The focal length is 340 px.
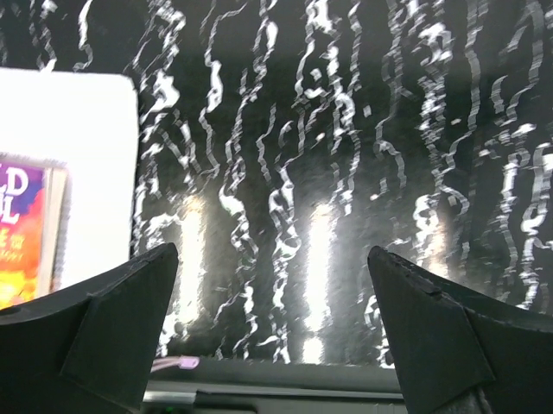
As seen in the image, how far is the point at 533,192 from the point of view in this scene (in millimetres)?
386

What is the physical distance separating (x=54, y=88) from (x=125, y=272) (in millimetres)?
342

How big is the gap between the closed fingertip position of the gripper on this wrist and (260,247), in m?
0.226

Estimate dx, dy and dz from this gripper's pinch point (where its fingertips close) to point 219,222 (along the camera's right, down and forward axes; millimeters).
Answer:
(-61, -6, 220)

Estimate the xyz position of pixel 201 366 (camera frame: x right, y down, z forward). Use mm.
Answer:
(-88, 181, 387)

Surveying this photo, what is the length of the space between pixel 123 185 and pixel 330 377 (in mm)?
319

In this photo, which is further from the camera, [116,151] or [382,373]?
[382,373]

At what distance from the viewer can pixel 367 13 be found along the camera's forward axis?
366 millimetres

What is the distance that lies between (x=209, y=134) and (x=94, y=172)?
0.128m

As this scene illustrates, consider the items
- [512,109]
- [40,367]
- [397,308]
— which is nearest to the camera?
[40,367]

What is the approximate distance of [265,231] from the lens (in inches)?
14.68

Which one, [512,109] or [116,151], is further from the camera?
[512,109]

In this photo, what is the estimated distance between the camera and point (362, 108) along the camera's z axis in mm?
371

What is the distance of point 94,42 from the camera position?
35.3cm

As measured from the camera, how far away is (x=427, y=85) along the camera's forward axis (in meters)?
0.373

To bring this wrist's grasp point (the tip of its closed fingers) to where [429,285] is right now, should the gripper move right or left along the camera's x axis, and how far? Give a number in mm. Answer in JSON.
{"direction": "right", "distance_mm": 47}

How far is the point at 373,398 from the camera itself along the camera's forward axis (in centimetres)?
39.3

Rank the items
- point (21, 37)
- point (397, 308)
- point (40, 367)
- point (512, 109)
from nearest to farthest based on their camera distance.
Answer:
point (40, 367) → point (397, 308) → point (21, 37) → point (512, 109)

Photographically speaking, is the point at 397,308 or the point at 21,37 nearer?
the point at 397,308

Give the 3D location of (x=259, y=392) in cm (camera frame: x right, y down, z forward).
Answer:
(-2.1, 21.1, 38.8)

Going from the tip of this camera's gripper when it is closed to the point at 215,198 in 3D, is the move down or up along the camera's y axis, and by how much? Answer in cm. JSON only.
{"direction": "up", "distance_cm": 3.2}

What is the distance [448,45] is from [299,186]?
9.04 inches

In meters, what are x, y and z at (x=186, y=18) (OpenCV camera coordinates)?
(-0.098, -0.205, 0.357)

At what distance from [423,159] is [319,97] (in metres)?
0.136

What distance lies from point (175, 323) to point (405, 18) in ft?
1.388

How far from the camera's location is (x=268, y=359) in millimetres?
380

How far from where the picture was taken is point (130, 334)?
0.101 m
